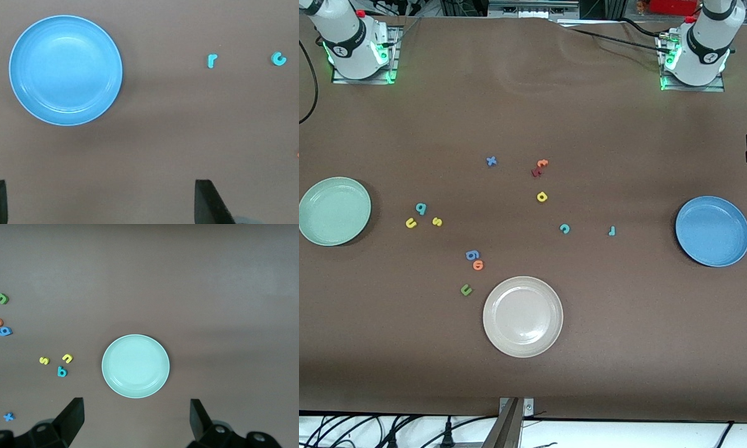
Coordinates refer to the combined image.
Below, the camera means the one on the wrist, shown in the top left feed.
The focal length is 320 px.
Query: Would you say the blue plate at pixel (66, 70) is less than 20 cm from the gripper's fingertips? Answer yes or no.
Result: No
